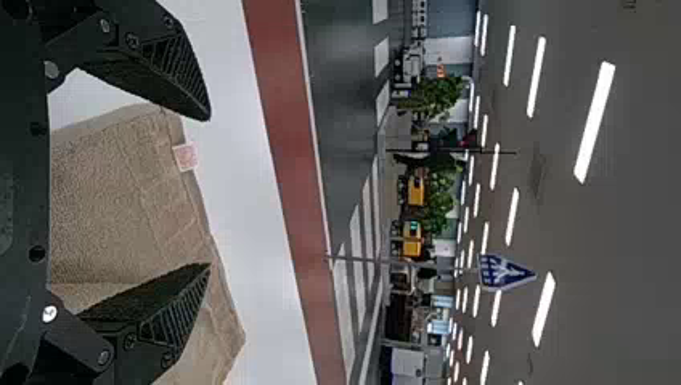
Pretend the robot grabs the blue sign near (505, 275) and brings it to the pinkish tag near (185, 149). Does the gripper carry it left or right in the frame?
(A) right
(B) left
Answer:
B
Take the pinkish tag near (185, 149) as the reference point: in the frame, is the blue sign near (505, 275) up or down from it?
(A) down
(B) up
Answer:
A
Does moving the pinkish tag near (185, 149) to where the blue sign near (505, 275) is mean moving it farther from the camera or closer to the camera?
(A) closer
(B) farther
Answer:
B
